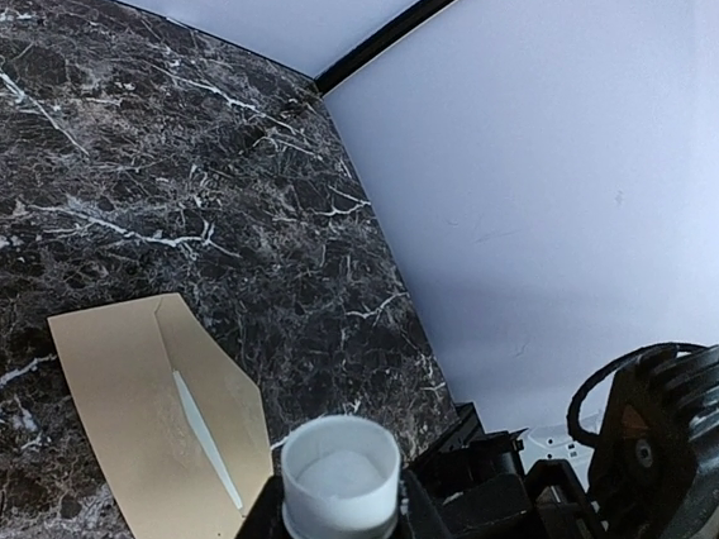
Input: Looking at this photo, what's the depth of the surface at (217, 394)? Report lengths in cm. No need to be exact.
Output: 35 centimeters
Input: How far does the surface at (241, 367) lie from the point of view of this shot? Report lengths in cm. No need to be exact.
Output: 40 centimeters
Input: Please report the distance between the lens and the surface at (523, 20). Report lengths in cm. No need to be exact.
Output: 68 centimeters
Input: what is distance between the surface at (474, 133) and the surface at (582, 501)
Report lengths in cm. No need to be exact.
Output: 71 centimeters
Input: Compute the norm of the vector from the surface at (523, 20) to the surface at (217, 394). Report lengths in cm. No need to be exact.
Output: 78 centimeters
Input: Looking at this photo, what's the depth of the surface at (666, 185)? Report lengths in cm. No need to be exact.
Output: 57 centimeters
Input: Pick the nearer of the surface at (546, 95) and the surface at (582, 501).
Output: the surface at (582, 501)
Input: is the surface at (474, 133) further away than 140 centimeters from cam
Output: no
